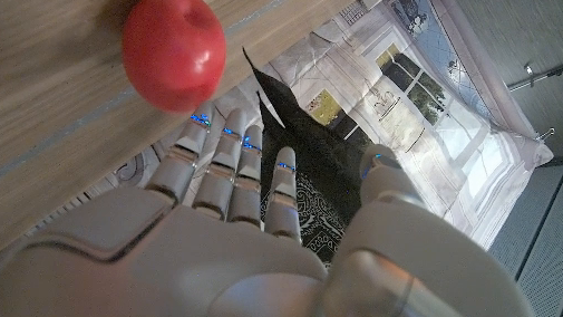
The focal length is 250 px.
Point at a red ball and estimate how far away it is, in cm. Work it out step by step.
Location: (174, 47)
Opposite edges: (137, 91), (210, 9)
Size in the image = sqrt((210 - 137)^2 + (91 - 9)^2) = 110 px
Physical size: about 7.6 cm
Depth = focal length * physical size / size in the image = 250 * 7.6 / 110 = 17.3 cm
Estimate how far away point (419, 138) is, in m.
0.694
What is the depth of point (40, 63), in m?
0.162
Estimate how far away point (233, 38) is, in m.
0.352
